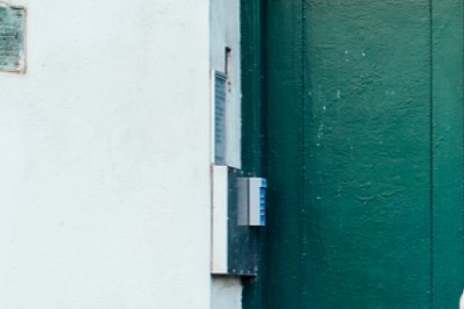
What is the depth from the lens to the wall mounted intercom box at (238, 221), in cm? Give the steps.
Edge pixels: (239, 169), (237, 277)
Actual span across the view ≈ 35.7 cm
Span in the image = √((239 - 237)² + (277 - 169)²) = 108 px
Focal length ≈ 2770 px
Depth = focal length · actual span / span in the image = 2770 · 35.7 / 108 = 915.6 cm
